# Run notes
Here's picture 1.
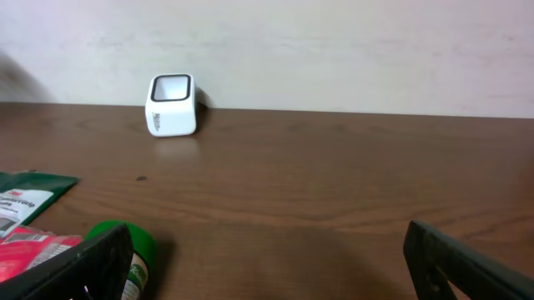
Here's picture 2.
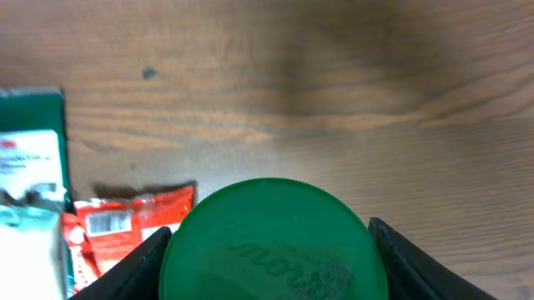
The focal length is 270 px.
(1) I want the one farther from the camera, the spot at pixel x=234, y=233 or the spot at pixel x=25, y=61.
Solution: spot at pixel x=25, y=61
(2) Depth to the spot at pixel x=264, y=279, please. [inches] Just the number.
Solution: 2.5
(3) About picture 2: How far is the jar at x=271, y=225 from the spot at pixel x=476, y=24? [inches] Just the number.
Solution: 13.1
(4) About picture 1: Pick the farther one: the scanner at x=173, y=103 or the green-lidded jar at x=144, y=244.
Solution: scanner
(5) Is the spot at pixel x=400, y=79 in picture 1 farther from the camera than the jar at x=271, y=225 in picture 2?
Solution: Yes
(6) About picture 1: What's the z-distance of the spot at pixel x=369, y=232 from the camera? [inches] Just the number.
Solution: 12.2
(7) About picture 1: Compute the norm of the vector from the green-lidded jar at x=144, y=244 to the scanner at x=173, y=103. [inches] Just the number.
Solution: 11.9
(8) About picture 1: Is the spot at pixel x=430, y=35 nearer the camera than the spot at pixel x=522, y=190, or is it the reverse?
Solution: spot at pixel x=522, y=190
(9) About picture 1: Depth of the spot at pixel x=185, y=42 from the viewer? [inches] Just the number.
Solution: 21.9
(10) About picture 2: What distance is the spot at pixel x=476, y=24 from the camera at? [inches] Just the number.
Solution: 10.8
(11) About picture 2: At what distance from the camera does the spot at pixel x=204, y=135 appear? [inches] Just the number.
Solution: 11.0
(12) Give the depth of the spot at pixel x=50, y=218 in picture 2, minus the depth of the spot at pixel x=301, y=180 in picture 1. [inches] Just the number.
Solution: -5.5
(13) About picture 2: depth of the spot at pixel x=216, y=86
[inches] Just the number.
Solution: 10.9
